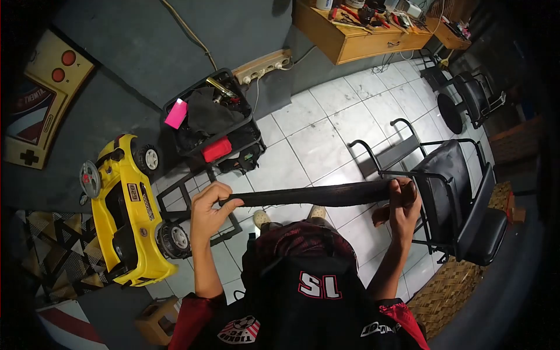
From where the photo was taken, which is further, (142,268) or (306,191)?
(142,268)

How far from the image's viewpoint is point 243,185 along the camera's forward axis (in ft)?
4.425

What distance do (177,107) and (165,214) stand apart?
1032mm

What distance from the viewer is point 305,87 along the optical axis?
128.3cm

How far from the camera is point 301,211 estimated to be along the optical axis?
1.231m

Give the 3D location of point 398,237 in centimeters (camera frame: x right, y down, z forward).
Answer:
(21.9, 10.5, 25.6)

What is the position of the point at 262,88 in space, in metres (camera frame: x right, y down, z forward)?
(-0.085, -0.549, 0.980)

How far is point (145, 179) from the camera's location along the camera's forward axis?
626 mm

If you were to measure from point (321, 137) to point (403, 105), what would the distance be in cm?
95.7

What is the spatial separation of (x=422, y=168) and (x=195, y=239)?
38.58 inches

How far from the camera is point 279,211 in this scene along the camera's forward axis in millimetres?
1273

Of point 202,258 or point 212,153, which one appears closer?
point 202,258

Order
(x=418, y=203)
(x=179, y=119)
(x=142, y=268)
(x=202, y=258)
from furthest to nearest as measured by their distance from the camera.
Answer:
(x=179, y=119), (x=142, y=268), (x=202, y=258), (x=418, y=203)

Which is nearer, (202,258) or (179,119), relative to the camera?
(202,258)

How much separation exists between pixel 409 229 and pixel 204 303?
40.5cm

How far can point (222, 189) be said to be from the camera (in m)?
0.286

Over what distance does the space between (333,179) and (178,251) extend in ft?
3.542

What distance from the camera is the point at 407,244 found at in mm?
249

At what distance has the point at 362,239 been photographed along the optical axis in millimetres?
1146

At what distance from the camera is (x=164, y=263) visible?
1.687ft

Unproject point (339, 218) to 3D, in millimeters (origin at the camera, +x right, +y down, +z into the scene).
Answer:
(441, 272, 1191)

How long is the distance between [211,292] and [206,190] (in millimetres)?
219

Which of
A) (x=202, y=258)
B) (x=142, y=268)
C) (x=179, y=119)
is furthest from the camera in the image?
(x=179, y=119)
